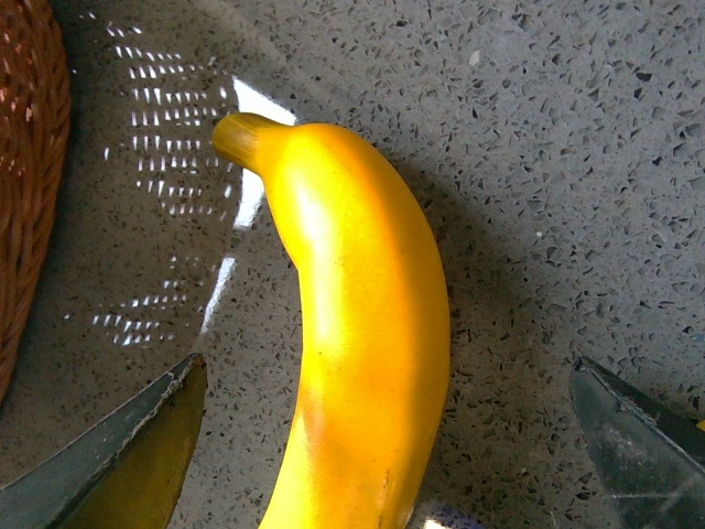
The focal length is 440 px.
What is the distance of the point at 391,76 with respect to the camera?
132 millimetres

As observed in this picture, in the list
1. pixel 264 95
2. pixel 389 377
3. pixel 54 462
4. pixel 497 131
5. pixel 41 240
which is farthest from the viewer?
pixel 41 240

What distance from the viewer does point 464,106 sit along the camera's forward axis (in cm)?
12.5

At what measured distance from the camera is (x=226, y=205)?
0.155 metres

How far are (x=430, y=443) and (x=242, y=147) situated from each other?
0.317ft

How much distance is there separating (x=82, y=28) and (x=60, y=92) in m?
0.031

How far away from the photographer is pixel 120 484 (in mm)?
68

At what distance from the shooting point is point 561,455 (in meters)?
0.117

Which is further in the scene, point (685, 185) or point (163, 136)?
point (163, 136)

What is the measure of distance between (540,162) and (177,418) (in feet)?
0.353

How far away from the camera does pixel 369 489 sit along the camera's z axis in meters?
0.096

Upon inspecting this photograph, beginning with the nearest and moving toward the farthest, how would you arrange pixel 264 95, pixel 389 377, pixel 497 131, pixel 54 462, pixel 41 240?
1. pixel 54 462
2. pixel 389 377
3. pixel 497 131
4. pixel 264 95
5. pixel 41 240

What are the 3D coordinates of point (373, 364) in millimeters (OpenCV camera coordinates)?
(5, 21, 96)

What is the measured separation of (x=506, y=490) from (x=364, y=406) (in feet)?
0.191

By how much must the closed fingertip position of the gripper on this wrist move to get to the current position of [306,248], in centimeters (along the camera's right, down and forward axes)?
(-1.9, -2.8, 0.5)

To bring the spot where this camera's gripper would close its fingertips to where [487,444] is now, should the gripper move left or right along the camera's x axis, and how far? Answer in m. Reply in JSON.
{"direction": "right", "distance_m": 0.030}

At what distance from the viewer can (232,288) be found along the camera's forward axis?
15.4 centimetres

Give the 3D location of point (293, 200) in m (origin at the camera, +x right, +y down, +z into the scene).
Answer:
(-0.015, -0.017, 0.109)

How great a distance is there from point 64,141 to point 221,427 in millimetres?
128

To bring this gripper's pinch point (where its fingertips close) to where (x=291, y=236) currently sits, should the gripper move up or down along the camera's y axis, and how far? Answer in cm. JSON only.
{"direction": "up", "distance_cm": 3.1}

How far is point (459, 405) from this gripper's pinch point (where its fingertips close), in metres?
0.039

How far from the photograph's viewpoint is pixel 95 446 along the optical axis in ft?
0.223

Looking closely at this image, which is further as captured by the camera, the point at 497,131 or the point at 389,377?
the point at 497,131

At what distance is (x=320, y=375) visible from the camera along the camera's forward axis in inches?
3.96

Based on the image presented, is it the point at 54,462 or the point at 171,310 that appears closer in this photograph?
the point at 54,462

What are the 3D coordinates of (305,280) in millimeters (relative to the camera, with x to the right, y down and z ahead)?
(-11, 3, 107)
